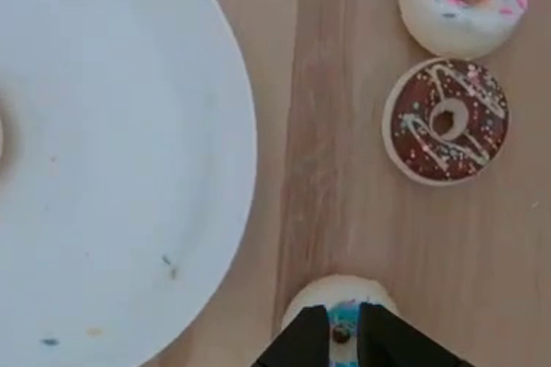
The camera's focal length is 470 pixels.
Q: If y increases upward from the bottom of the image, is the y of the small brown donut at <447, 112> minus the y of the small whitish donut at <463, 3> negative or positive?
a. positive b. negative
A: b
Q: In a NumPy image array indexed as img[row, col] with row 0 at the top, is the row index of the small whitish donut at <463, 3> smaller than that of the small brown donut at <447, 112>?
a. no b. yes
A: b
Q: Would rotating the camera to the right push the white plate at <9, 296> further from the centre of view?
a. yes b. no
A: a
Q: When the gripper slides sideways to push the small brown donut at <447, 112>, which side of the gripper leads, right or left, from the camera's view?
a. left b. right
A: b
Q: Would a rule saying the gripper must be to the left of the small whitish donut at <463, 3>, in the camera's view, be satisfied?
a. no b. yes
A: b
Q: Where should a text box go to avoid covering the small whitish donut at <463, 3>, right or left?
a. left b. right
A: a
